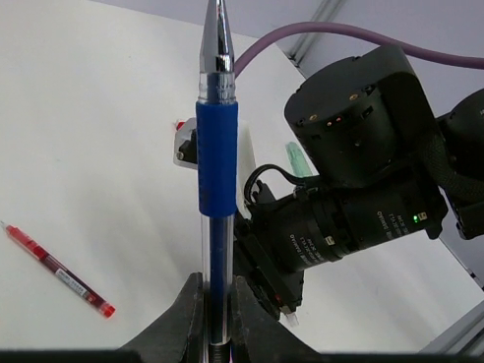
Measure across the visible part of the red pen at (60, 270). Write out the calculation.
Physical size ≈ 12.5 cm
Edges: (1, 221), (112, 314)
Size in pixels = √((112 − 1)² + (314 − 221)²) = 145 px
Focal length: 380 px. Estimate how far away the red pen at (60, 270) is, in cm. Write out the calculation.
Depth = focal length × physical size / size in pixels = 380 × 12.5 / 145 = 32.8 cm
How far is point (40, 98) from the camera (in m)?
0.435
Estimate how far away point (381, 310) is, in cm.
49.3
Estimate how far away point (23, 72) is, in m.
0.448
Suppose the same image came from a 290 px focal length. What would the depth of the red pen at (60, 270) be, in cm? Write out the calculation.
Depth = focal length × physical size / size in pixels = 290 × 12.5 / 145 = 25.0 cm
